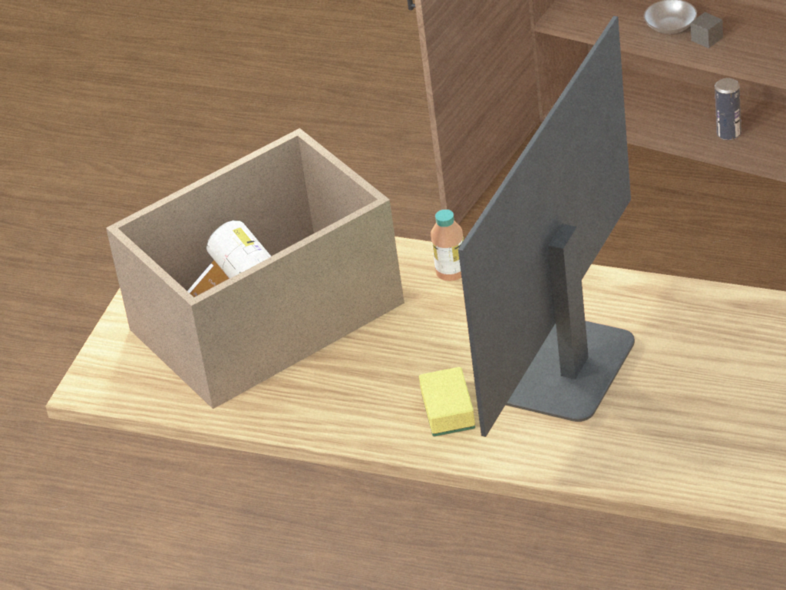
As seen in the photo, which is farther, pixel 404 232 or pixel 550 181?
pixel 404 232

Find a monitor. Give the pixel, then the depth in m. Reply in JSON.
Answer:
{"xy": [551, 255], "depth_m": 4.208}

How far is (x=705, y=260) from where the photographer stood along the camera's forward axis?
570.3 centimetres

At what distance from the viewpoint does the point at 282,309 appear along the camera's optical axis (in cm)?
439.9

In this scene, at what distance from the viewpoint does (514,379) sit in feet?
13.74

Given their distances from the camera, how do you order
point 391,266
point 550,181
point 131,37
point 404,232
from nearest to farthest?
point 550,181, point 391,266, point 404,232, point 131,37

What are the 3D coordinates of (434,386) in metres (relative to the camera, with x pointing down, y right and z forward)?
(0.143, 0.065, 4.341)

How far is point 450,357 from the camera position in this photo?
4.45m

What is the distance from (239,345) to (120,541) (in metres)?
1.01

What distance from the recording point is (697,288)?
177.58 inches

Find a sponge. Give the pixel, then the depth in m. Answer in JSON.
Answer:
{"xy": [447, 402], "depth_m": 4.309}

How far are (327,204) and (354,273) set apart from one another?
0.645 ft

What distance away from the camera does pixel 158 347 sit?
4.51 metres

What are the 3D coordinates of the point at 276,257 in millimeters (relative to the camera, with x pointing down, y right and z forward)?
(-59, -183, 4342)

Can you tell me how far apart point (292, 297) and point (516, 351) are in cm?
42.5

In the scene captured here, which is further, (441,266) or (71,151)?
(71,151)

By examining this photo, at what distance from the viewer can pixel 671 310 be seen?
4.48m

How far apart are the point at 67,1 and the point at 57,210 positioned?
2.693 ft

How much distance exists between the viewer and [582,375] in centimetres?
436.8
